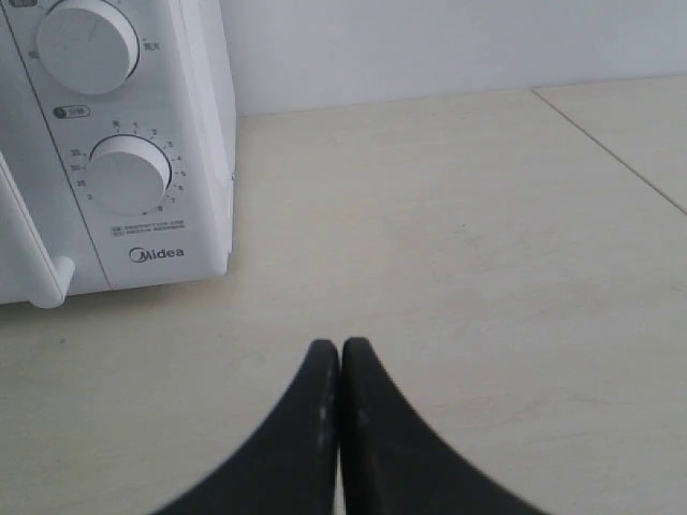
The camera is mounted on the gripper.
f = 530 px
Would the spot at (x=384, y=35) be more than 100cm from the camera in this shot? No
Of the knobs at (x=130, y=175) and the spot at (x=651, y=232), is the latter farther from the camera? Yes
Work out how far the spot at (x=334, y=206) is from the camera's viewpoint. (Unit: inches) Approximately 19.3in
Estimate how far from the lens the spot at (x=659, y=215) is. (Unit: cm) Approximately 45.2cm
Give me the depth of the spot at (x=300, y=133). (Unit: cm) Approximately 62.3cm
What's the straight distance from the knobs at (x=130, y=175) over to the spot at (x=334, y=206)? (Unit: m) Approximately 0.214m
